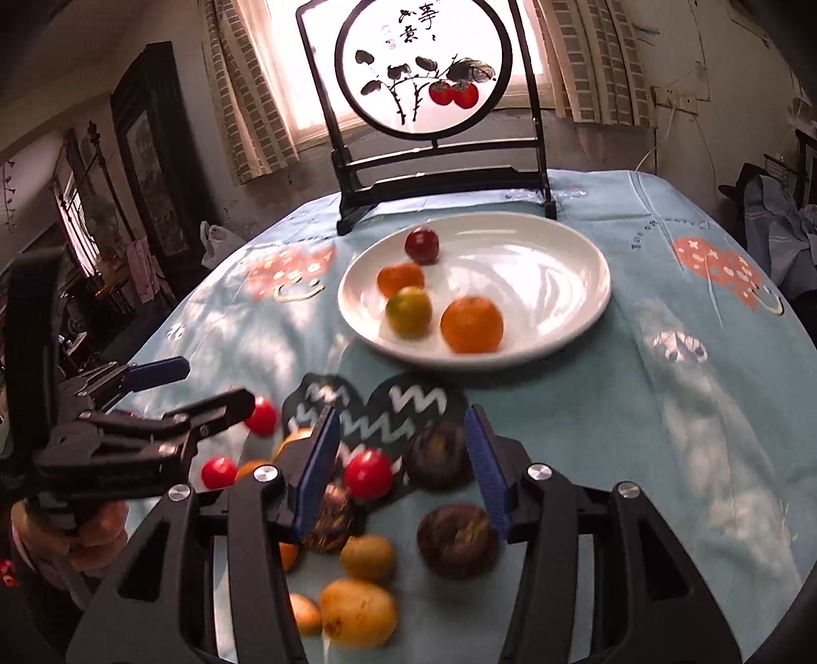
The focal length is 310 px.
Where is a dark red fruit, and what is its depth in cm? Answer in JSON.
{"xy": [421, 243], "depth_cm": 33.5}
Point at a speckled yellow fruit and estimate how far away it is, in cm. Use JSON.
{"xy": [367, 556], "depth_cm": 12.4}
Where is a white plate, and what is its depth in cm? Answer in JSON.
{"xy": [543, 273], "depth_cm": 29.3}
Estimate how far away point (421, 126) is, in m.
0.432
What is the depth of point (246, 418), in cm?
15.0
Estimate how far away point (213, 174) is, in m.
1.269
